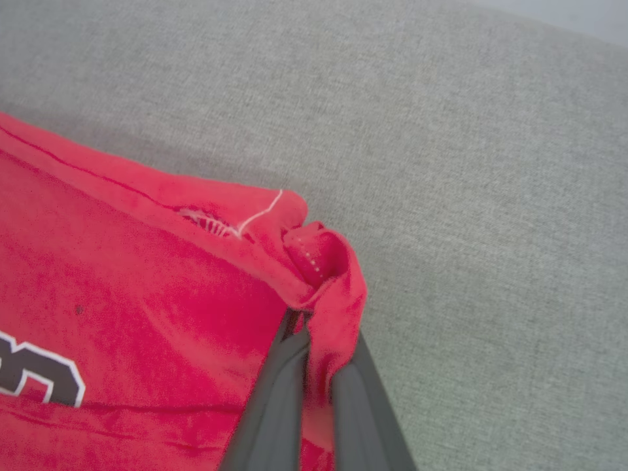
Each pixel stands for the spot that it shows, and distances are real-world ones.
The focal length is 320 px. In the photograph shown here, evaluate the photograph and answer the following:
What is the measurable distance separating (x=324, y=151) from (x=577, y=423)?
19.2cm

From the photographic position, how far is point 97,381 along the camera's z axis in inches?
6.21

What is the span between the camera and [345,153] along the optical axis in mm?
186

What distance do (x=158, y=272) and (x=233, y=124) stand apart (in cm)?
9.5

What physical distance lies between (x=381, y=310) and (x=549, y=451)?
10.5cm

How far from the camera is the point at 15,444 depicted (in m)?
0.14

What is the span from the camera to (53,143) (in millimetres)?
177

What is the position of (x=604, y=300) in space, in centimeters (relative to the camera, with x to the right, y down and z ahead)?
(15.5, 3.5, 16.9)

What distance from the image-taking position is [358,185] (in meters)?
0.18

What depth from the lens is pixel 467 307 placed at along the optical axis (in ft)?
0.55

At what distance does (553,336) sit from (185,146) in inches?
8.86

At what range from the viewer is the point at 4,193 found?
17.8 cm

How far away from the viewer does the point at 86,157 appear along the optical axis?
174 millimetres

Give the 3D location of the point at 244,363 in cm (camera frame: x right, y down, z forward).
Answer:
(-3.4, 6.2, 15.4)

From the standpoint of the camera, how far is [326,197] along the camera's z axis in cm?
17.9

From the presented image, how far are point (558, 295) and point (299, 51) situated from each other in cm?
20.8

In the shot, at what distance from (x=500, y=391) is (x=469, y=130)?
14.5 centimetres

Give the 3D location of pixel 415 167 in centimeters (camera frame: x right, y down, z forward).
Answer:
(5.8, -3.9, 18.5)
